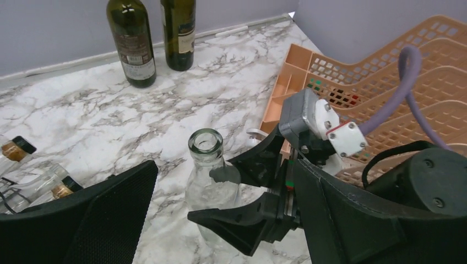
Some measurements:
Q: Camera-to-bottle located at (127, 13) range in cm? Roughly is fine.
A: 43 centimeters
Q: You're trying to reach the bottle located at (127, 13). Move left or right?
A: left
